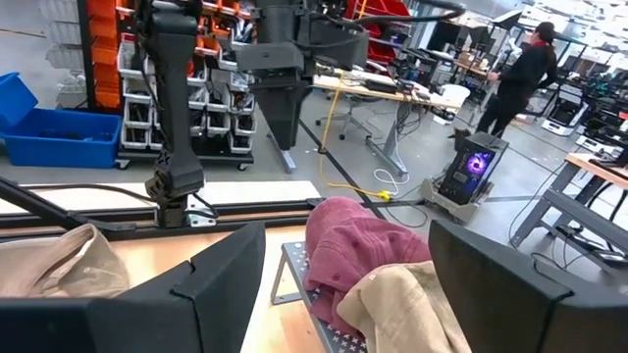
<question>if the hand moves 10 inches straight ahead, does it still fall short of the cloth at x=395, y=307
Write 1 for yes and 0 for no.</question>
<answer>0</answer>
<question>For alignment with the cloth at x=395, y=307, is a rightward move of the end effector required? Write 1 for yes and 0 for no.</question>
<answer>1</answer>
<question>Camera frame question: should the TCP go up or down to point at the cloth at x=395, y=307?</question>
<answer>down</answer>
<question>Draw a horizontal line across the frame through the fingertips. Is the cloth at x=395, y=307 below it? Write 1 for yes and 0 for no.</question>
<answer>1</answer>
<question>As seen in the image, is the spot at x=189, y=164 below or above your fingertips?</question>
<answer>above</answer>
